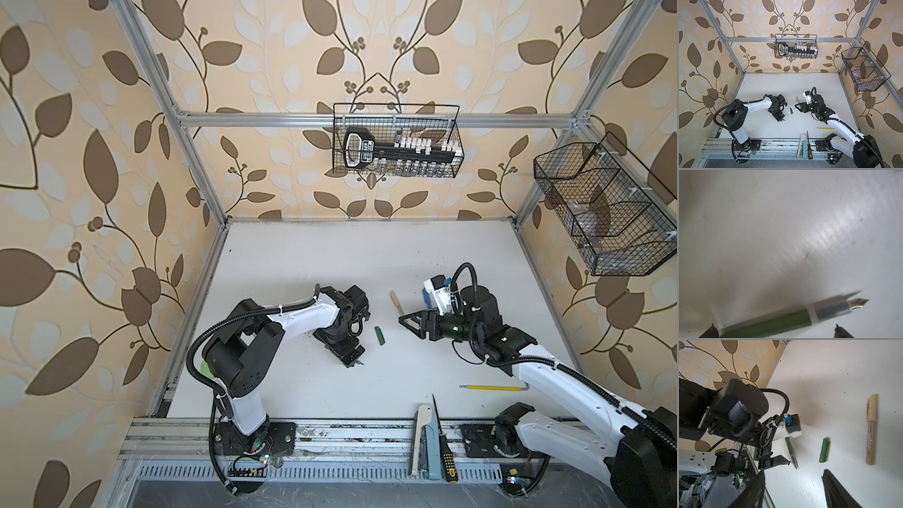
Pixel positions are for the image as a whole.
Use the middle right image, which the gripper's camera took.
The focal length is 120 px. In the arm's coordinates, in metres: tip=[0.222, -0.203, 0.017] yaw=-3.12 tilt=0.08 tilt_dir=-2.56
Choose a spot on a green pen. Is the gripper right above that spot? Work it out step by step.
Green pen: at (790, 320)
Where the gripper would land: (775, 330)
Gap right in the picture ≈ 0.012 m
Gap up in the picture ≈ 0.008 m
Picture right, in the arm's axes = (cos(yaw), sin(yaw)) = (cos(-3.12), sin(-3.12)) = (-1.000, -0.022)
Picture up, in the arm's axes = (-sin(yaw), cos(yaw)) = (0.022, -1.000)
Move = gap right × picture right + gap up × picture up = 0.012 × (-1.000, -0.022) + 0.008 × (0.022, -1.000) = (-0.012, -0.008) m
Target = tip + move = (0.222, -0.203) + (-0.012, -0.008) = (0.210, -0.211) m
Distance to move = √((-0.012)² + (-0.008)²) = 0.014 m
Lined up (within 0.02 m)? 0.014 < 0.02, so yes
